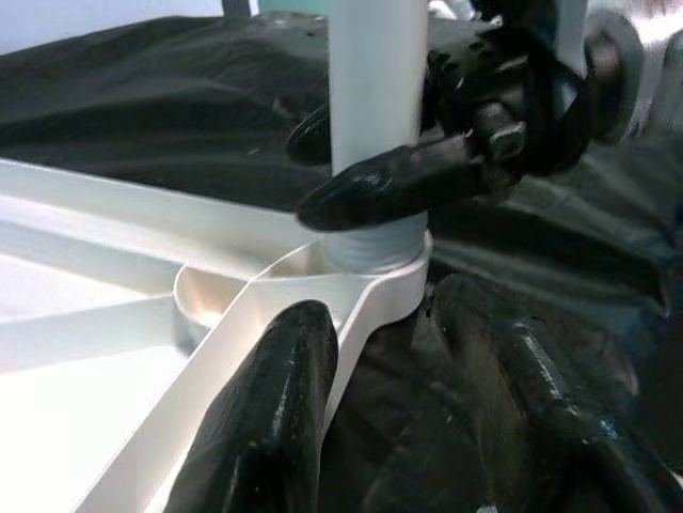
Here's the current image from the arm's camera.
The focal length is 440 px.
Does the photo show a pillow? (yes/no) no
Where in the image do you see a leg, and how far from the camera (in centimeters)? (380, 84), 15.1 cm
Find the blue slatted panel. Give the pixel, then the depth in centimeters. I don't see a blue slatted panel.
